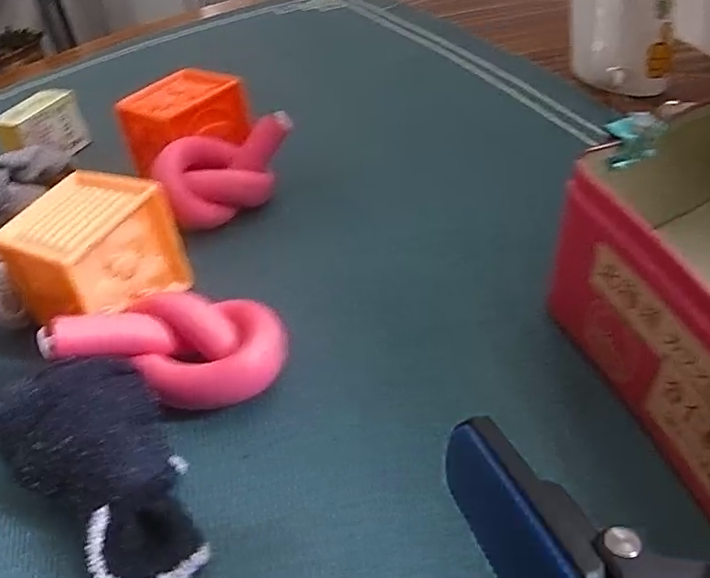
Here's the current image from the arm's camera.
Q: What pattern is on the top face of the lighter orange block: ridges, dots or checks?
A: Ridges
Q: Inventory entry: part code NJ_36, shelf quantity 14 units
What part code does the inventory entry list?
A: The part code listed is NJ_36.
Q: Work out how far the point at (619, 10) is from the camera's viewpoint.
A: approximately 11.7 inches
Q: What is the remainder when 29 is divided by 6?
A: The remainder is 5.
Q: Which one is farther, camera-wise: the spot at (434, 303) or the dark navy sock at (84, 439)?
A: the spot at (434, 303)
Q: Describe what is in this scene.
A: A dark green mat covers a wooden surface, with two orange toy blocks, two knotted pink tubes and some dark and grey fabric items on the left. An open red box with printed labels sits on the right, with a white container behind it. Part of a blue and black gripper shows at the bottom.
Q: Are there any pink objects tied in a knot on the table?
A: Yes, two of them.
